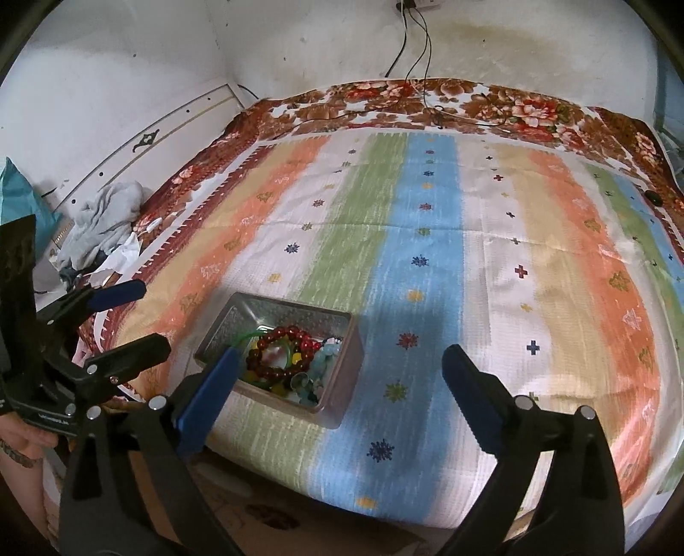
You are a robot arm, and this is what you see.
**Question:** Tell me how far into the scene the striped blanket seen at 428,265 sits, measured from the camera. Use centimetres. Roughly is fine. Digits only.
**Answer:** 33

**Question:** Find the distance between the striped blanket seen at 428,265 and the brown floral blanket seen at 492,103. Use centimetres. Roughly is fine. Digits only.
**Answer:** 78

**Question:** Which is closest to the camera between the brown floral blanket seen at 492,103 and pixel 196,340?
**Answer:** pixel 196,340

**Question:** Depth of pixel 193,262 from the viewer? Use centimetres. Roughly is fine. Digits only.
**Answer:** 43

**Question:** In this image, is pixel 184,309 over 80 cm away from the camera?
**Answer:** No

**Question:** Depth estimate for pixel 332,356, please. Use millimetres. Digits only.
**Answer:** 262

